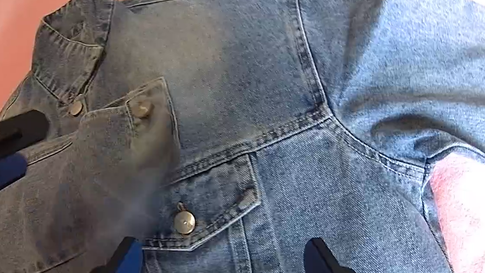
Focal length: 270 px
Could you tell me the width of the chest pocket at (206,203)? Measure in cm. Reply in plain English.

To grasp the chest pocket at (206,203), the gripper must open about 4.6 centimeters.

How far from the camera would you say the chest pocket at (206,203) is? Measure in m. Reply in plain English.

The estimated depth of the chest pocket at (206,203) from the camera is 0.187 meters.

